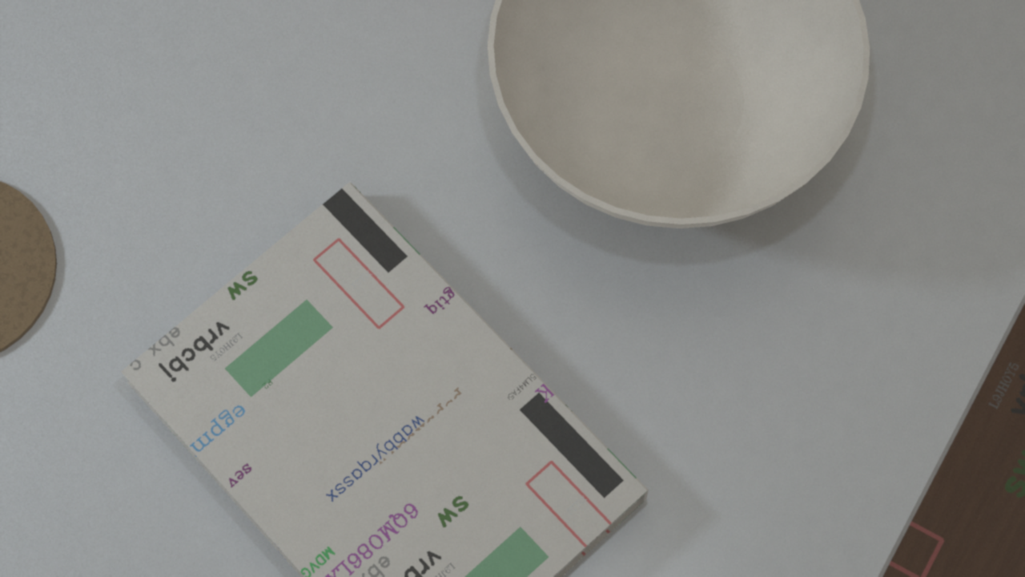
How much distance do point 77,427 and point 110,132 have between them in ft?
0.52

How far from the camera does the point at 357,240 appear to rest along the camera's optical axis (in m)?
1.05

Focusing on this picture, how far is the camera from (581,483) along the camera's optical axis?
1012 mm

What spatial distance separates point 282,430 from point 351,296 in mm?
75

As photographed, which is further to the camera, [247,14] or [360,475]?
[247,14]

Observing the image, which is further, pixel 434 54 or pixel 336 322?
pixel 434 54

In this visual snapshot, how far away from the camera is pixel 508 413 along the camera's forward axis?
1.02 m

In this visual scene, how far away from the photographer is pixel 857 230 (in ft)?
3.53

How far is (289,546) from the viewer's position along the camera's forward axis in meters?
1.00

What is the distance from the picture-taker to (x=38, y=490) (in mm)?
1032

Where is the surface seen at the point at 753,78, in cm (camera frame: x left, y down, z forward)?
(-12.3, -10.7, 109.8)

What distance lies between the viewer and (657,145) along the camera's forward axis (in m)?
1.09

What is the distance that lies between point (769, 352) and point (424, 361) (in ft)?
0.56

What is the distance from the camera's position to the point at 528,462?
3.331 feet

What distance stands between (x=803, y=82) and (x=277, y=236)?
0.906ft

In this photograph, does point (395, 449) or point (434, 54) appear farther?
point (434, 54)

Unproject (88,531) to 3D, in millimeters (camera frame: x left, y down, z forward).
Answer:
(203, 116, 1025)
